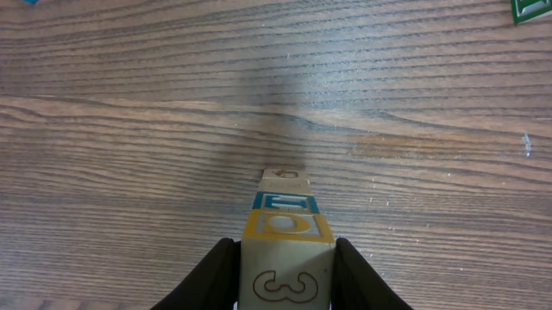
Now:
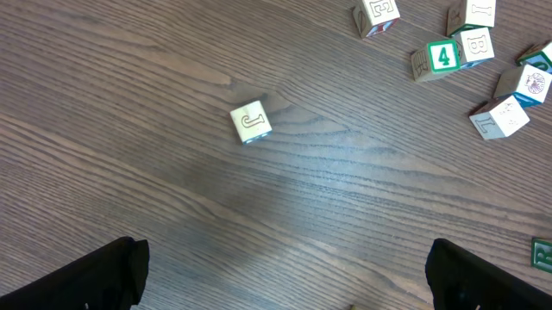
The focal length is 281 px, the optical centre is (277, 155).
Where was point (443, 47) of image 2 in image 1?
out of view
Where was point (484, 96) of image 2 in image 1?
out of view
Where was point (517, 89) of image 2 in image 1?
out of view
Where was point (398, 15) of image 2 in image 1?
out of view
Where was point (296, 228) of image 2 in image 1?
[152, 94]
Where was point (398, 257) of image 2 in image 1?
[307, 84]
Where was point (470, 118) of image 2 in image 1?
out of view
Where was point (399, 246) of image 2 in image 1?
[304, 67]
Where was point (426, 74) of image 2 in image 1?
out of view
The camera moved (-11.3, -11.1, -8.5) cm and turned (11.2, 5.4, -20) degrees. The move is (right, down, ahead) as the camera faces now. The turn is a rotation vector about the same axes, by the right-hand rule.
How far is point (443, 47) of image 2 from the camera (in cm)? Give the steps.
Match in image 1: out of view, so can't triangulate
Depth ≈ 26.9 cm
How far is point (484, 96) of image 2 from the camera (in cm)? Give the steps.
Match in image 1: out of view, so can't triangulate
Depth ≈ 30.2 cm
